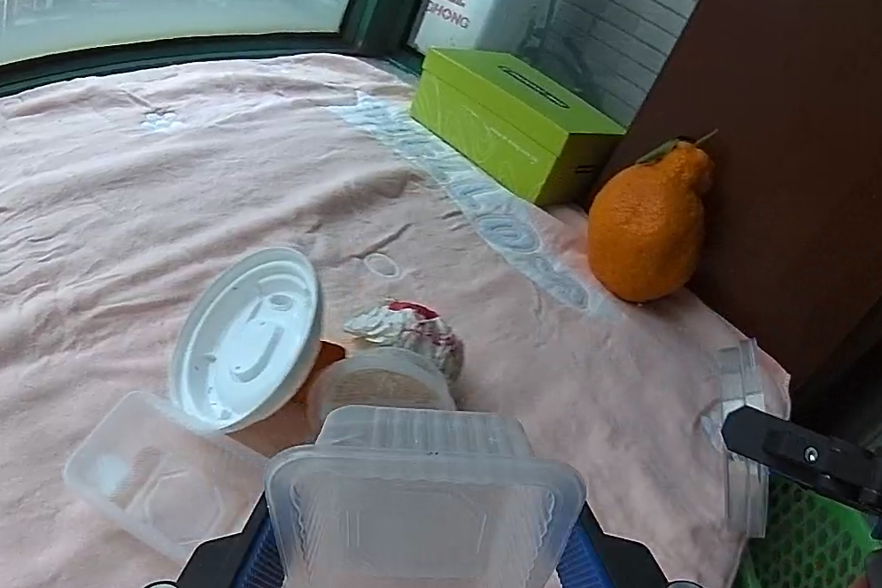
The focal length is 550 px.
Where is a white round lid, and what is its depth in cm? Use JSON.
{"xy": [249, 342], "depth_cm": 25.6}
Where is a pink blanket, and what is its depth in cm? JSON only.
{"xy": [72, 218], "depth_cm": 31.4}
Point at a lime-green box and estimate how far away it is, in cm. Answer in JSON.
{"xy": [505, 114], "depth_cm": 50.6}
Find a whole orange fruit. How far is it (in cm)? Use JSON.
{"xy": [647, 214], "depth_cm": 40.8}
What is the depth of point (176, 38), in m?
0.56
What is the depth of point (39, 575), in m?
0.17
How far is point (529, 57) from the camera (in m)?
1.01
